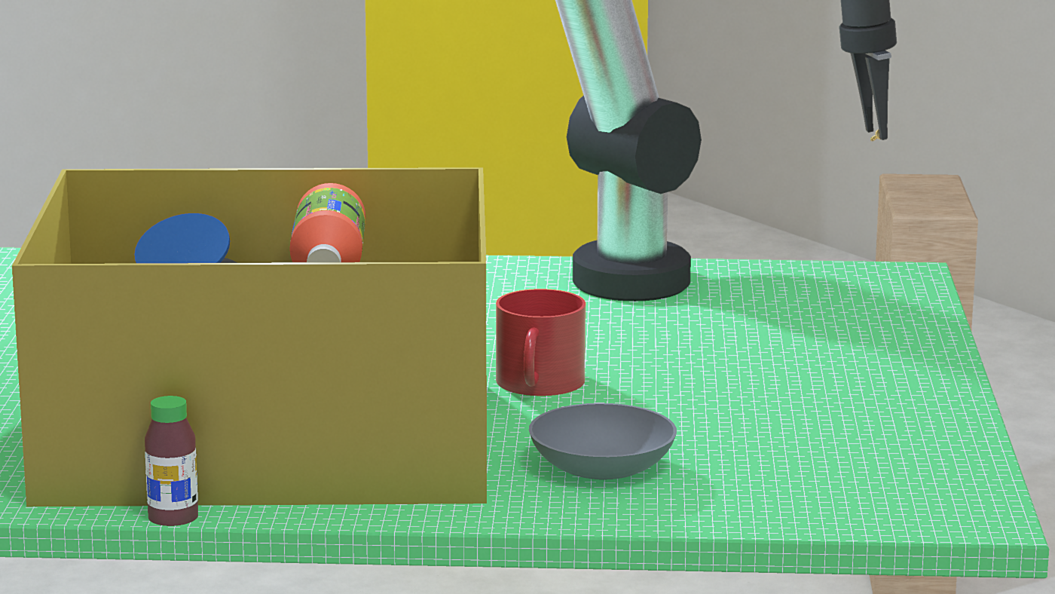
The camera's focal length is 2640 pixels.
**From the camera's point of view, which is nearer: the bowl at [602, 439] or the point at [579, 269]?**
bowl at [602, 439]

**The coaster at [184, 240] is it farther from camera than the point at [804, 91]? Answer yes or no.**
no

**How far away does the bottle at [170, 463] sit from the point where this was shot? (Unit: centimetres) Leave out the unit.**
224

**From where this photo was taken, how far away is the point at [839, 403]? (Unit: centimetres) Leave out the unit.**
254

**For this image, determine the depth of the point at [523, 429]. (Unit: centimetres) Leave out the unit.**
247

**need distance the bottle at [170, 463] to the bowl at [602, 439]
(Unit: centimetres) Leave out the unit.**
42

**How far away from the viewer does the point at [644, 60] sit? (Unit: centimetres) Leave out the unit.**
277

